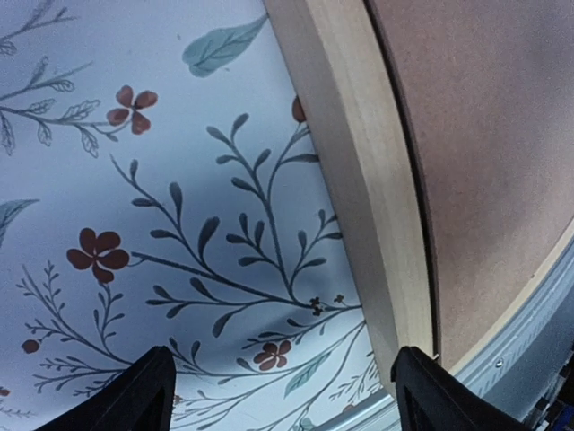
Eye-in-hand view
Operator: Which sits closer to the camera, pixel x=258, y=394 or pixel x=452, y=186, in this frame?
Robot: pixel x=452, y=186
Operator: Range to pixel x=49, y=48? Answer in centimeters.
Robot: 6.4 cm
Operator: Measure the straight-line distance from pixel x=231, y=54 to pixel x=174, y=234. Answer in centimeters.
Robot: 5.9 cm
